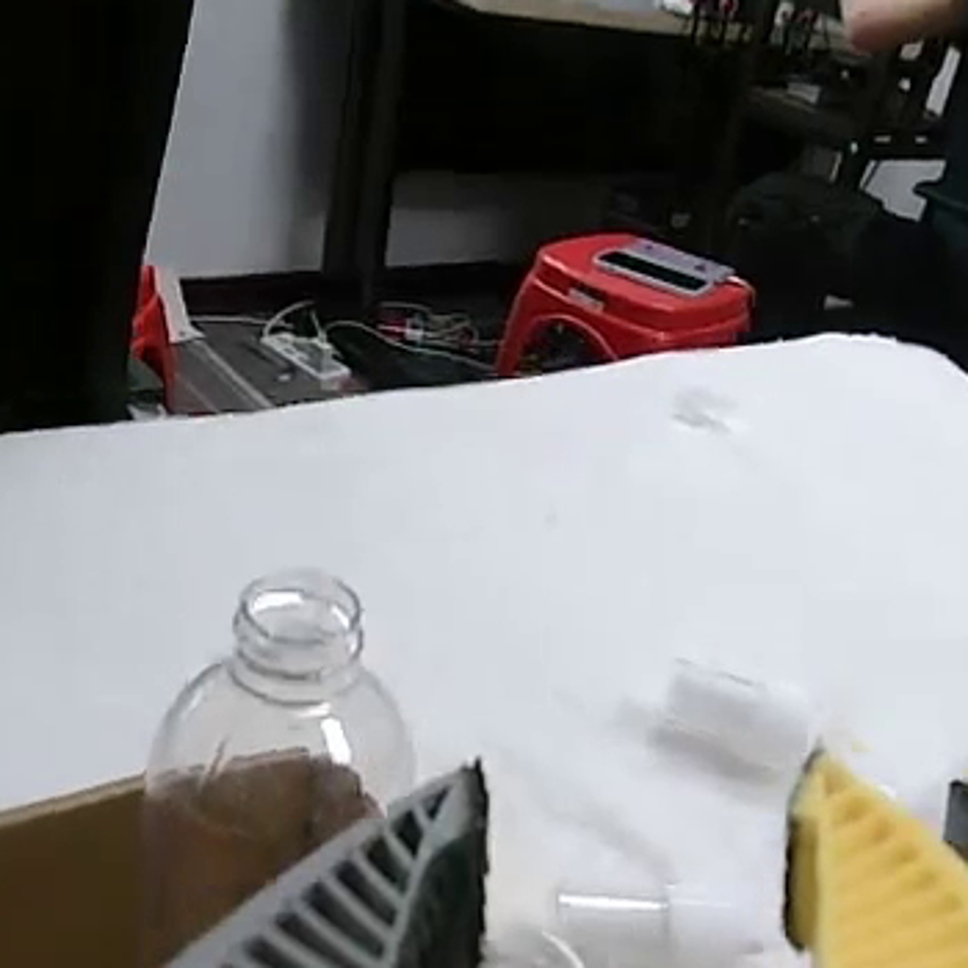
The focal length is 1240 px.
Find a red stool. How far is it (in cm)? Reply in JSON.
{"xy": [601, 297], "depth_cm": 155.7}
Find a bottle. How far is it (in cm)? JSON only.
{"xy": [283, 745], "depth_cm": 18.6}
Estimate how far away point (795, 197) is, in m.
1.738
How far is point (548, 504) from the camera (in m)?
0.450
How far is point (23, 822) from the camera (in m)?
0.213
